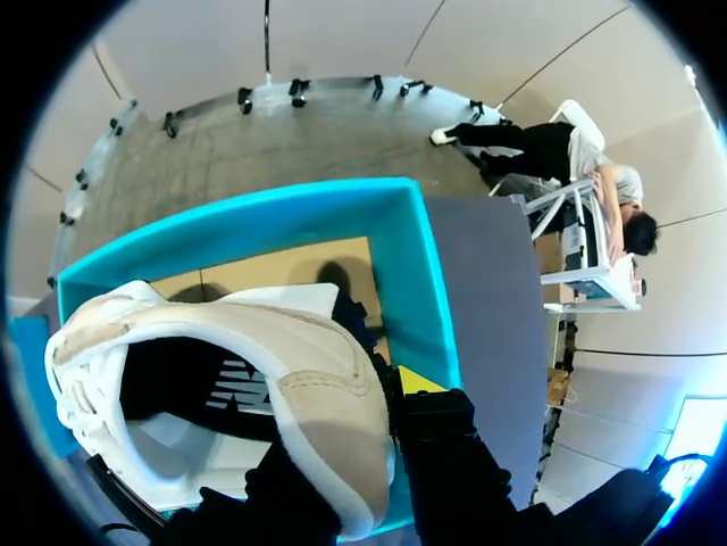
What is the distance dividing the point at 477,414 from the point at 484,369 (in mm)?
79

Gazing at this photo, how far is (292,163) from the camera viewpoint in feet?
3.403

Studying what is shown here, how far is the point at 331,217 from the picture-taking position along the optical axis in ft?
0.639

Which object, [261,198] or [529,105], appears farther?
[529,105]

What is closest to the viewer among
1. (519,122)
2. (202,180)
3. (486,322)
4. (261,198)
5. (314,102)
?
(261,198)

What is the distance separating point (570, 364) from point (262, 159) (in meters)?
2.528

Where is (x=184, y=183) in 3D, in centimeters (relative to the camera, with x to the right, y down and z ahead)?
(-101.9, -50.3, 86.4)

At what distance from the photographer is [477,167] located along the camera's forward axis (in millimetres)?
1377

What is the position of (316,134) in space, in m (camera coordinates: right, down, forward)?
(-0.339, -0.780, 1.085)

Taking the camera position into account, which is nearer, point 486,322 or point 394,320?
point 394,320

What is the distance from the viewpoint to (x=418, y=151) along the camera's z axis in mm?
1254

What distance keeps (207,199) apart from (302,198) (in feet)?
3.772

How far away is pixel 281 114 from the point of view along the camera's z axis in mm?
1036

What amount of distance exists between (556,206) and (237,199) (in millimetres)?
1116

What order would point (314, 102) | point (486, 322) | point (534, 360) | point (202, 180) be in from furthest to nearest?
point (314, 102)
point (202, 180)
point (534, 360)
point (486, 322)

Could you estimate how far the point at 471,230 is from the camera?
0.346 metres

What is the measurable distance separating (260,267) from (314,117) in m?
1.252

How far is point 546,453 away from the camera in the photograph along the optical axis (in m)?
1.259

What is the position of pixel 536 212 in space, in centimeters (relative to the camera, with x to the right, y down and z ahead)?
(77.6, -33.4, 96.2)

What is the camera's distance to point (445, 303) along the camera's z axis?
159mm

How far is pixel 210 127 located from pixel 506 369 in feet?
5.485

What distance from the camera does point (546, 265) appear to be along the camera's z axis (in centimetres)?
83.7

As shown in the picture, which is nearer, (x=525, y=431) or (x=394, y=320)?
(x=394, y=320)
